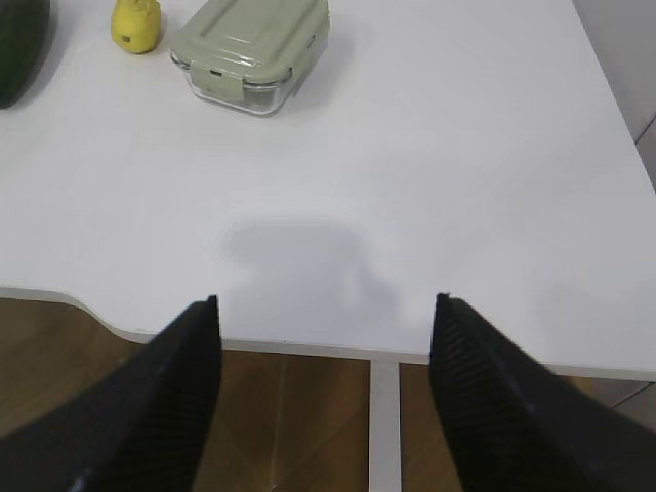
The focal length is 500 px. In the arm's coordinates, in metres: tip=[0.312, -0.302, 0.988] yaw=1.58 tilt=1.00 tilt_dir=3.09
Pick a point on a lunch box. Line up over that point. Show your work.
Lunch box: at (253, 46)
Going straight down, the gripper lands at: (287, 462)
Gap right in the image: about -0.037 m
Gap up in the image: about 0.300 m
Image right, in the arm's axes = (cos(yaw), sin(yaw)) = (cos(1.58), sin(1.58)) = (-0.009, 1.000)
Image up, in the arm's axes = (-sin(yaw), cos(yaw)) = (-1.000, -0.009)
Move = gap right * image right + gap up * image up = -0.037 * (-0.009, 1.000) + 0.300 * (-1.000, -0.009) = (-0.300, -0.040) m
New position = tip + move = (0.312, -0.302) + (-0.300, -0.040) = (0.012, -0.342) m
Length of the move = sqrt((-0.300)^2 + (-0.040)^2) = 0.303 m
Lined up before moving (within 0.02 m)? 0.303 >= 0.02, so no
